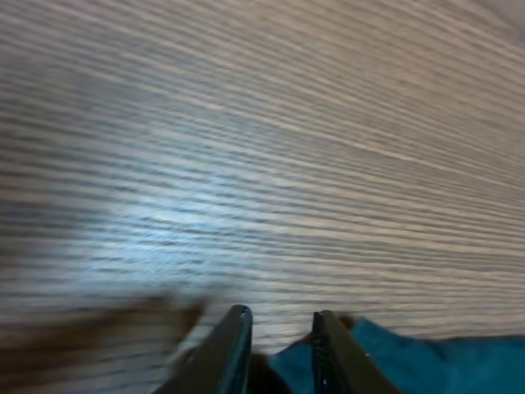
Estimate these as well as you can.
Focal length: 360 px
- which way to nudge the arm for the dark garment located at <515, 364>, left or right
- Right
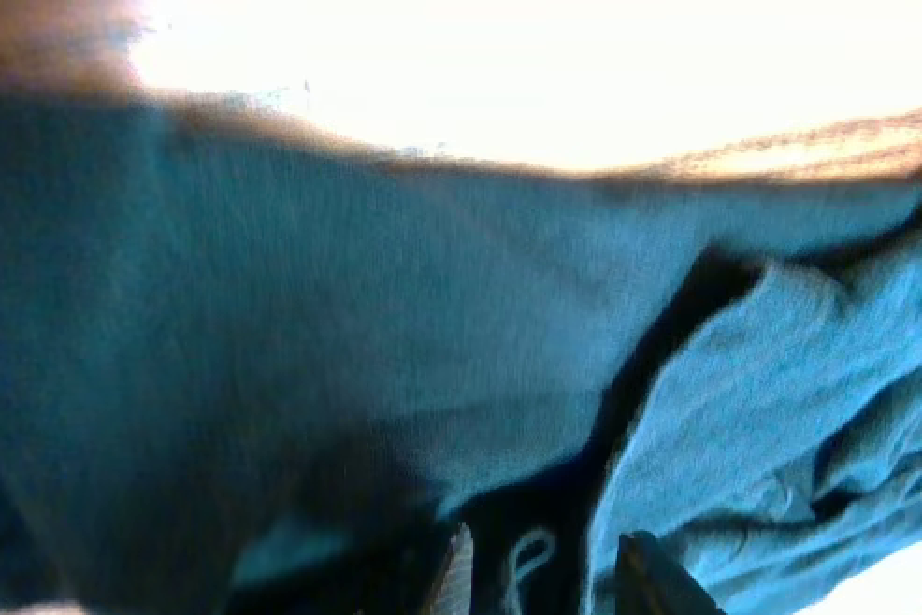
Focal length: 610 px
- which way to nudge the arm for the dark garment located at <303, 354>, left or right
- Left
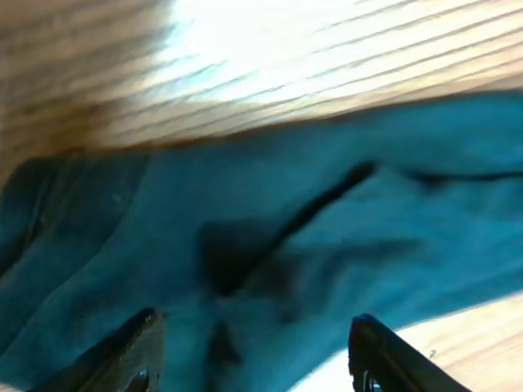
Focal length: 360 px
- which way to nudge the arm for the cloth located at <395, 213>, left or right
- Right
